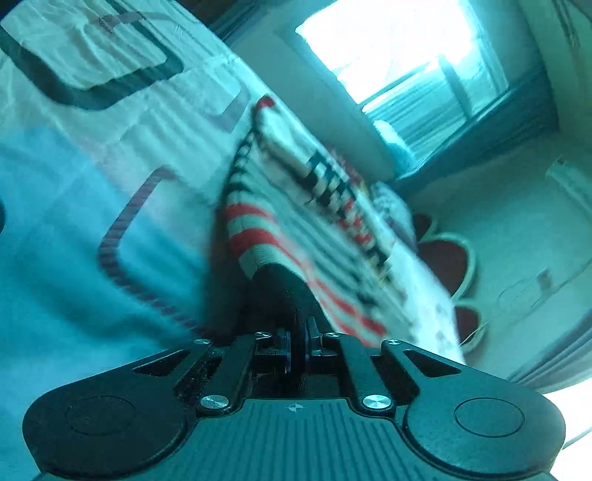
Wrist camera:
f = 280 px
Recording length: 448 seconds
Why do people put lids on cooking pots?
A lid traps heat and steam so food cooks faster.

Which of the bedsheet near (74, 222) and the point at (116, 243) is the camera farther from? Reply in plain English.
Of the bedsheet near (74, 222) and the point at (116, 243), the camera is farther from the point at (116, 243).

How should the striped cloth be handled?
Grip an edge and lift gently

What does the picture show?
A gripper is at a striped cloth lying on a patterned bed, in a room with a bright window and curtains.

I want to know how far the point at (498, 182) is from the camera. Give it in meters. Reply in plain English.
The range from the camera to the point at (498, 182) is 1.99 m.

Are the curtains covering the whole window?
No, light comes through

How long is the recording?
448 seconds

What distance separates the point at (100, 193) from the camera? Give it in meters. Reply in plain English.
The image puts the point at (100, 193) at a depth of 0.14 m.

